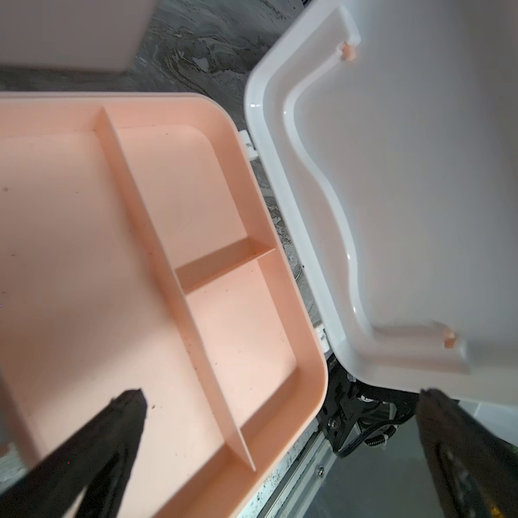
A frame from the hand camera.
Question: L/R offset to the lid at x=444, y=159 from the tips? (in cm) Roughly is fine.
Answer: Right 8 cm.

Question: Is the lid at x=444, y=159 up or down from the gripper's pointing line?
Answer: Up.

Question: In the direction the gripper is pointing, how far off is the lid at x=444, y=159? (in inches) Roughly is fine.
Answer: 4 in.

